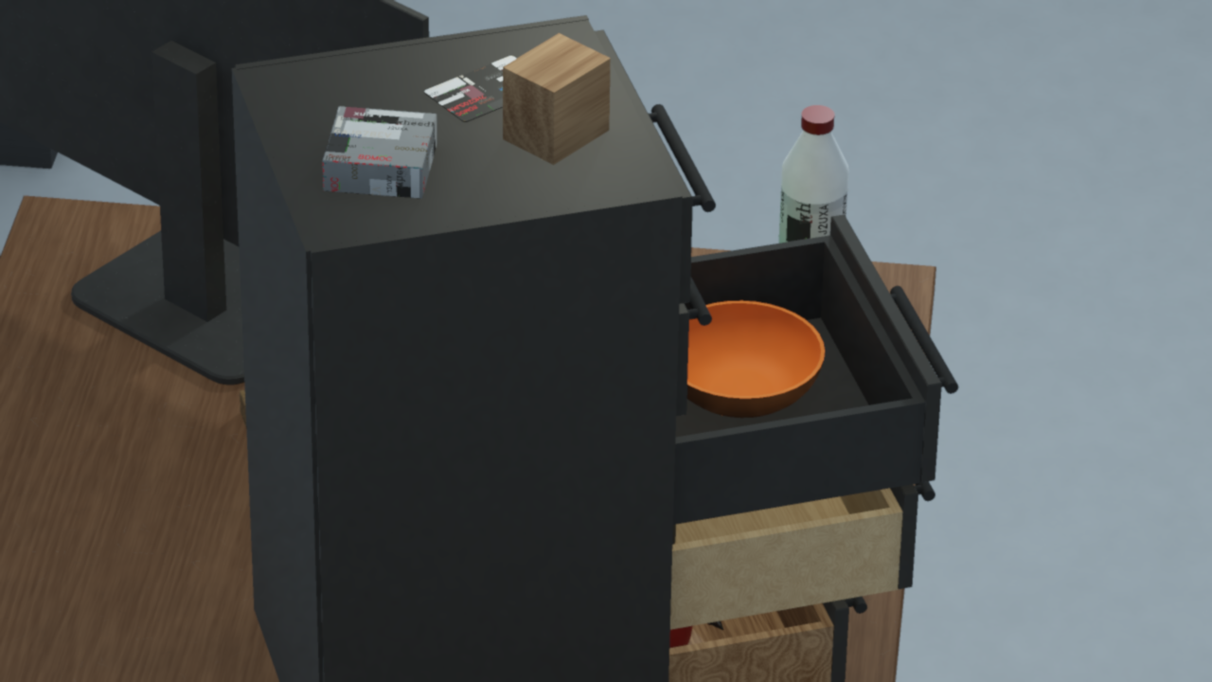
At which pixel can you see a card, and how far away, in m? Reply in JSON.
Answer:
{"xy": [472, 92], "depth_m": 3.538}

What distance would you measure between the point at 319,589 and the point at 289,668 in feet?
0.69

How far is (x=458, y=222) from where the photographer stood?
11.149 feet

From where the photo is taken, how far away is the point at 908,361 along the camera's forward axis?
11.997 ft

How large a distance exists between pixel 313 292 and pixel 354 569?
27.0 cm

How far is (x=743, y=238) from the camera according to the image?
586.2 cm

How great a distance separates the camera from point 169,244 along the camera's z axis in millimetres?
4184

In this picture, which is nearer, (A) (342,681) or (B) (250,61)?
(A) (342,681)

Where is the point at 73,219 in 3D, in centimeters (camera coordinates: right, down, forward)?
(-50.5, -11.5, 434.7)

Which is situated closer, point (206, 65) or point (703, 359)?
point (703, 359)

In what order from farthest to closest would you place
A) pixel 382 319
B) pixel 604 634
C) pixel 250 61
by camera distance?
pixel 250 61 → pixel 604 634 → pixel 382 319

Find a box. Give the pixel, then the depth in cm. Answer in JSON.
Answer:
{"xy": [380, 152], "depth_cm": 342.0}

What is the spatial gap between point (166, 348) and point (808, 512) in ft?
2.24

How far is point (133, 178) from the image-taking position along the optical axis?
4.22 metres

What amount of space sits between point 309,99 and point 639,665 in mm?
539

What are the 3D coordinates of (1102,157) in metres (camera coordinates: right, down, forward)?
(0.652, -0.241, 6.022)

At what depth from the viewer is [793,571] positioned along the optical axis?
369.4cm

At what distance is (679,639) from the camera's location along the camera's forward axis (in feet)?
12.39

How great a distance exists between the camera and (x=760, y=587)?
3695 millimetres
